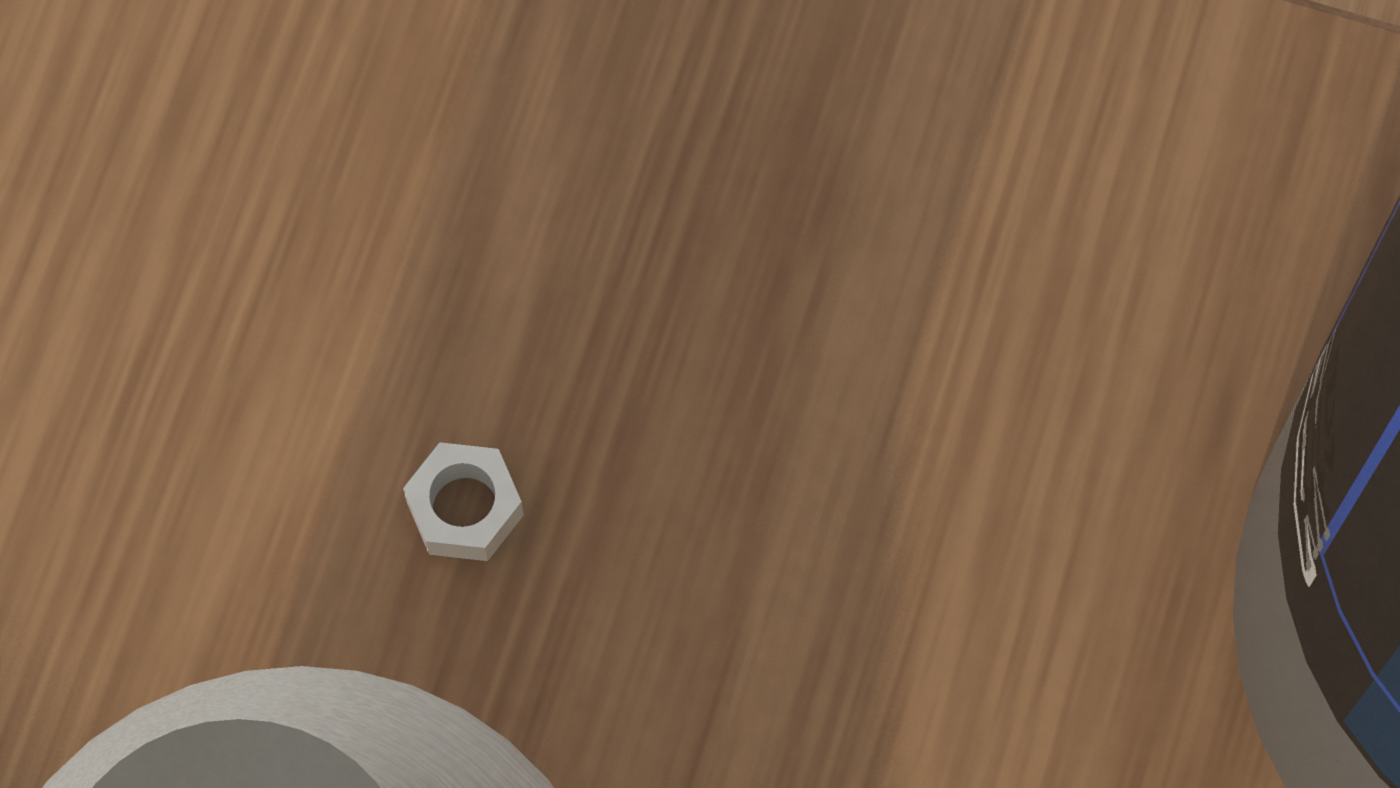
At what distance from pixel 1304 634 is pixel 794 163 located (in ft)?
0.334

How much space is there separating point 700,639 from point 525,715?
0.024 metres

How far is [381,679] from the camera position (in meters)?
0.370

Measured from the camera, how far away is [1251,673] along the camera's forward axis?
1.568 ft

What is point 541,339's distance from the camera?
1.634 ft

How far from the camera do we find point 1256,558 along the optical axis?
0.468 meters

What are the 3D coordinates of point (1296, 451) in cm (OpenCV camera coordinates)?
(6.7, 0.6, 43.9)

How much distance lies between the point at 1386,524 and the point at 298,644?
6.02 inches

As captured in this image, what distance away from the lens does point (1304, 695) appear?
453 mm

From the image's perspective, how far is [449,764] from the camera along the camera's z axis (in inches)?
14.03

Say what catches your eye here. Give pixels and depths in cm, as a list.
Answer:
- nut [458, 467]: 48.8 cm

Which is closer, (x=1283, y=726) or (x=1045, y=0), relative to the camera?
(x=1283, y=726)

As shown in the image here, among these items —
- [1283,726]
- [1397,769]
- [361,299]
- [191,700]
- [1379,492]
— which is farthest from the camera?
[361,299]

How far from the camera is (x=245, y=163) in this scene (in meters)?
0.505

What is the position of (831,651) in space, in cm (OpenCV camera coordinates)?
(1.6, 3.2, 48.6)

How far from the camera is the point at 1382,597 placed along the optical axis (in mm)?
404

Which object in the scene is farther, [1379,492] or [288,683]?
[1379,492]

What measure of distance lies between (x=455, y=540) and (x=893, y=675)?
5.7 centimetres
